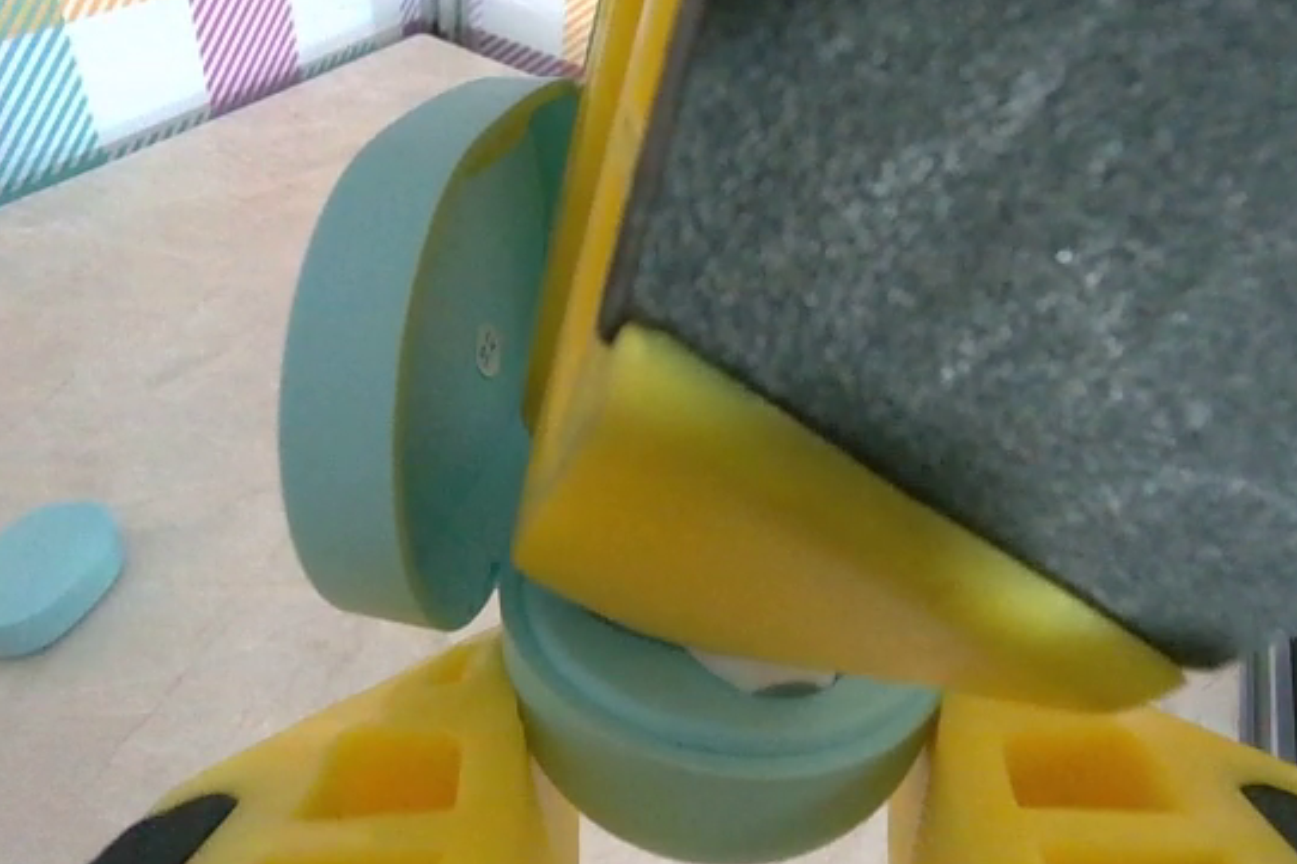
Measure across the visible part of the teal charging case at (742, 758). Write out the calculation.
Physical size ≈ 2.9 cm
Endpoints: (517, 697), (884, 797)
Size in pixels = √((884 − 517)² + (797 − 697)²) = 380 px
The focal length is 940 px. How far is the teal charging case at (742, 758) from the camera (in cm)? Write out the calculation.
Distance from the camera = focal length × physical size ÷ size in pixels = 940 × 2.9 ÷ 380 = 7.2 cm
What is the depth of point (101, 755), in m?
0.322
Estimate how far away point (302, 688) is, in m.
0.352
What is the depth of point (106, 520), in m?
0.367
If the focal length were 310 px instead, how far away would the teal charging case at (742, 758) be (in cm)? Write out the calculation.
Distance from the camera = focal length × physical size ÷ size in pixels = 310 × 2.9 ÷ 380 = 2.4 cm
